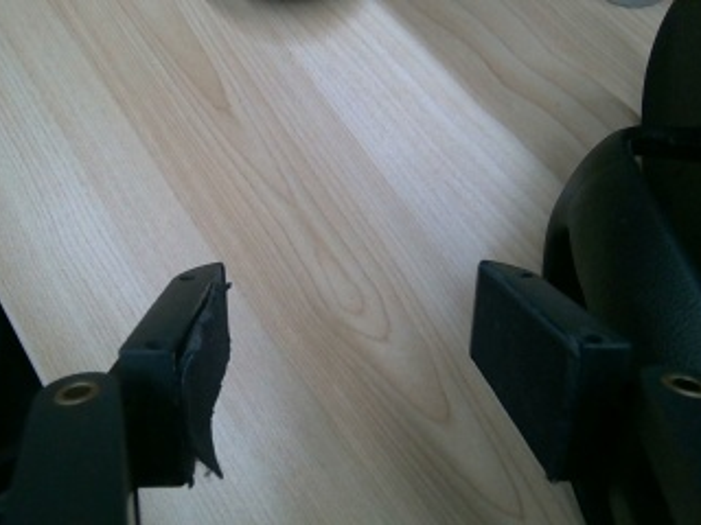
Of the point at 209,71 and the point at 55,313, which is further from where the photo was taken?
the point at 209,71

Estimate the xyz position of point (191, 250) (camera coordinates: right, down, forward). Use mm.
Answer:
(-65, -5, 189)

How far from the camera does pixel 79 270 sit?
7.28 inches

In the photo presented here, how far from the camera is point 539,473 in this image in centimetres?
17.4

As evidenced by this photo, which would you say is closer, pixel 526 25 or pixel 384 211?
pixel 384 211

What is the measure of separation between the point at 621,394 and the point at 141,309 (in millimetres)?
164

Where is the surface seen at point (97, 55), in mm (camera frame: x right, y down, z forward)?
(-118, -96, 211)

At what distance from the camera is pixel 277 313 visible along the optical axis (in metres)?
0.184

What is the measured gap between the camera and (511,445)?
17.6cm

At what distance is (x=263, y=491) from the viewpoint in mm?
168

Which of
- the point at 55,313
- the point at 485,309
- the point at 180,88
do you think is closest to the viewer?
the point at 485,309

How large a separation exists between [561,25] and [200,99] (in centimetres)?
16.7

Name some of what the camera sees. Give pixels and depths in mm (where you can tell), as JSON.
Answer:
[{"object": "black sandal", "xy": [693, 250]}, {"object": "pale wooden table", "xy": [309, 197], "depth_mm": 197}]

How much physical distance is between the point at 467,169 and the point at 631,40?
10.0cm

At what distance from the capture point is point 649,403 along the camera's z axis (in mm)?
67

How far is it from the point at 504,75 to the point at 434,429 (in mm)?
154

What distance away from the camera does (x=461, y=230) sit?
196mm

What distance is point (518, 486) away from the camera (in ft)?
0.566
